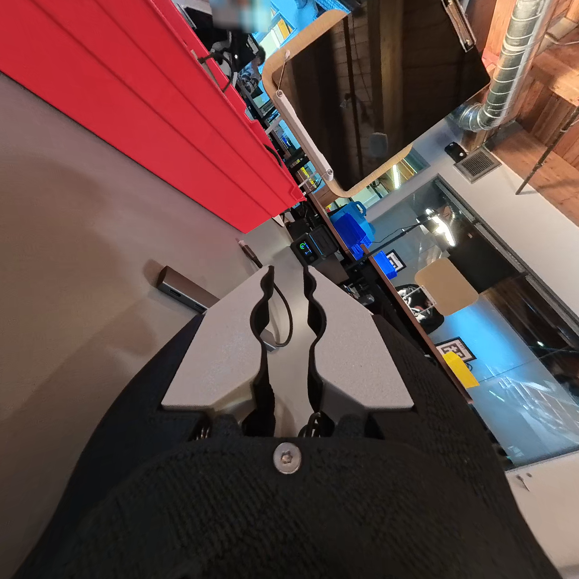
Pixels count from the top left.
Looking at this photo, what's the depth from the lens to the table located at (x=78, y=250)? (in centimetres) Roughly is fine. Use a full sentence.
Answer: From where the picture was taken, the table located at (x=78, y=250) is about 13 centimetres away.
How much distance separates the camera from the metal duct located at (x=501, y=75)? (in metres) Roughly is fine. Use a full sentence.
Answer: Seen from the camera, the metal duct located at (x=501, y=75) lies at a depth of 2.14 metres.
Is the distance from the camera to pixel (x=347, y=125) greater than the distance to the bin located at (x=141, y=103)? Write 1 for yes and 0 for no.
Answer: 1
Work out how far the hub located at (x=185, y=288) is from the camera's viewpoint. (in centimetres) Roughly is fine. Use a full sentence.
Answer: The hub located at (x=185, y=288) sits 18 centimetres from the camera.
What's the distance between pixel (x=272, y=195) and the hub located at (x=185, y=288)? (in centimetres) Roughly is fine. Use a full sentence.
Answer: Pixel (x=272, y=195) and the hub located at (x=185, y=288) are 19 centimetres apart.
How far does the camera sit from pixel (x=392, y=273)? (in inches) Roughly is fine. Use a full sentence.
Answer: Pixel (x=392, y=273) appears at a camera distance of 83 inches.
